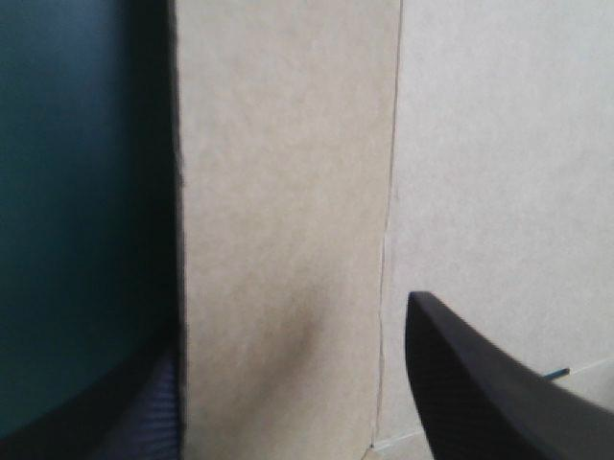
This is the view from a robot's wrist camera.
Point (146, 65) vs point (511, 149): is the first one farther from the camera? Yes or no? no
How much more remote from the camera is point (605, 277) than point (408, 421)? 1.4 inches
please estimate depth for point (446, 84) 6.9 inches
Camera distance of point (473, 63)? 7.1 inches
